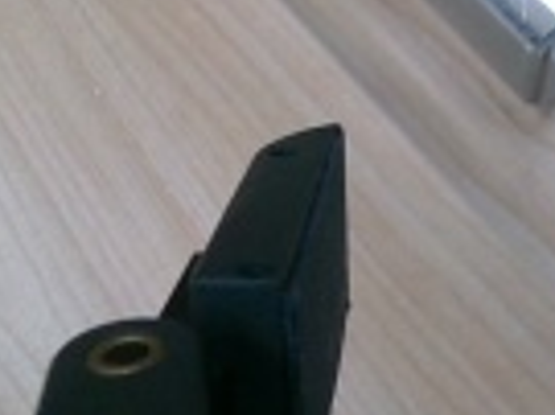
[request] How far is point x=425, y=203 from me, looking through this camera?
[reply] About 19.1 cm.
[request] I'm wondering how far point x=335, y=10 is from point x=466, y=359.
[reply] About 8.4 cm.
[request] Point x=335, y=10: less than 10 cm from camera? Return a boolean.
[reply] False
